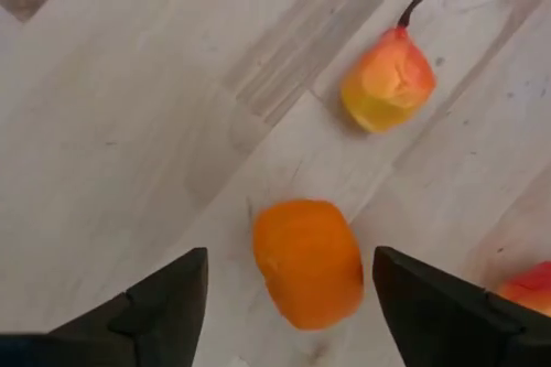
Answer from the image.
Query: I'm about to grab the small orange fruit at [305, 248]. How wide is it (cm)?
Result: About 3.0 centimeters.
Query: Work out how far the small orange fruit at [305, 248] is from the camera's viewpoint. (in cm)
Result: About 10.6 centimeters.
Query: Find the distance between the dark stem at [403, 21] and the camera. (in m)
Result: About 0.137 meters.
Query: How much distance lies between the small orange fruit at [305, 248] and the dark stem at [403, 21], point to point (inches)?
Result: About 3.9 inches.
